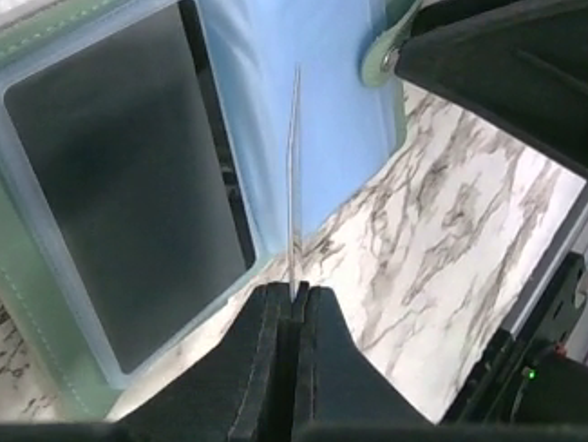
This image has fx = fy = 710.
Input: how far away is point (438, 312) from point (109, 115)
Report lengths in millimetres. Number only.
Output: 234
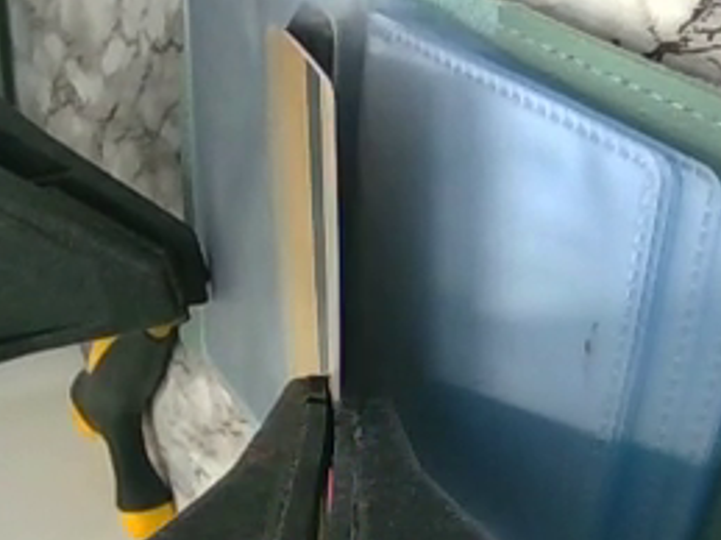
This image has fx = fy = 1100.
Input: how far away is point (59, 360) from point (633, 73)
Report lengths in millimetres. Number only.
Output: 271
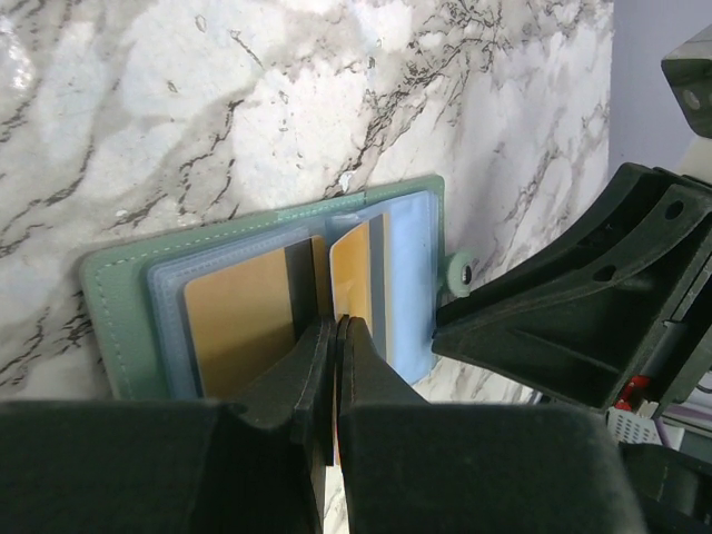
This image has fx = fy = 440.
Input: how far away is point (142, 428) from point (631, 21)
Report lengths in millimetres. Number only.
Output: 513
